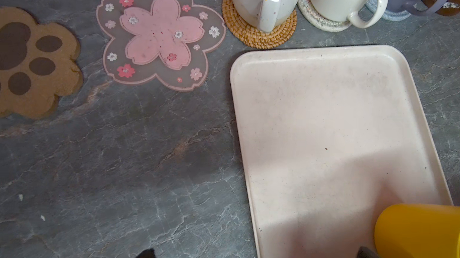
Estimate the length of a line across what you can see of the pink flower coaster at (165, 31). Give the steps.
Actual size ≈ 14.8 cm
Edge pixels: (99, 24), (222, 40)
Size in the image = √((222 − 99)² + (40 − 24)²) = 124 px
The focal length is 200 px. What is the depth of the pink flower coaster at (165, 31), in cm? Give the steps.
Distance = focal length × actual size ÷ size in the image = 200 × 14.8 ÷ 124 = 23.9 cm
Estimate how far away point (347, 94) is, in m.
0.288
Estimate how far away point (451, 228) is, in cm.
16.9
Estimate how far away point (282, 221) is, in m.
0.238
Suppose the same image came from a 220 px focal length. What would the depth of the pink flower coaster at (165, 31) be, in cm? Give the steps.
Distance = focal length × actual size ÷ size in the image = 220 × 14.8 ÷ 124 = 26.3 cm
